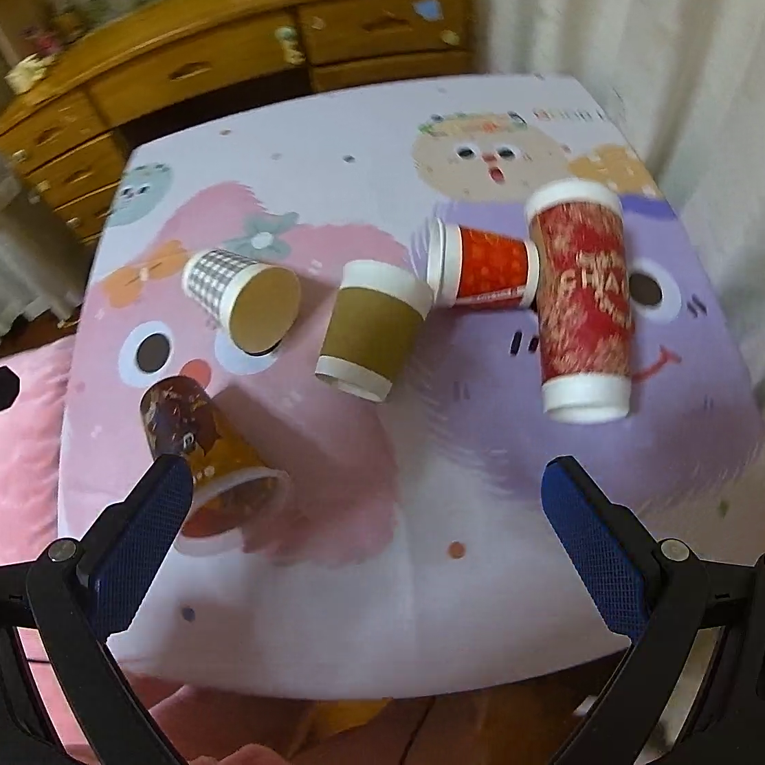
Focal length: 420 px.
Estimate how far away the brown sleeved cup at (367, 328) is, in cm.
29.6
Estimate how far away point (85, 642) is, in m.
0.043
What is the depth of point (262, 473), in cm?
24.9
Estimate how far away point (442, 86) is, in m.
0.499
